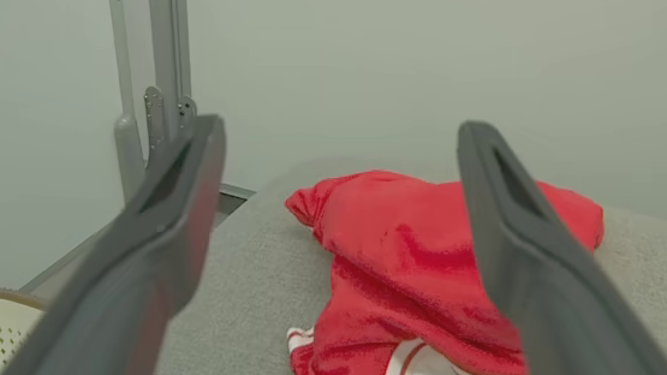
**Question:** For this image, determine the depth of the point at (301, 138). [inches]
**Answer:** It's roughly 36.7 in from the lens.

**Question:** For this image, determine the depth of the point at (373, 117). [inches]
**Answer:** It's roughly 34.2 in from the lens.

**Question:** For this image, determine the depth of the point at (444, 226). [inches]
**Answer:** It's roughly 14.0 in from the lens.

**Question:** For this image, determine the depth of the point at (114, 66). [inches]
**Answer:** It's roughly 32.7 in from the lens.

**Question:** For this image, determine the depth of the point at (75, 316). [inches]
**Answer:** It's roughly 2.7 in from the lens.

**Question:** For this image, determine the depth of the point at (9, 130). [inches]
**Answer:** It's roughly 27.3 in from the lens.

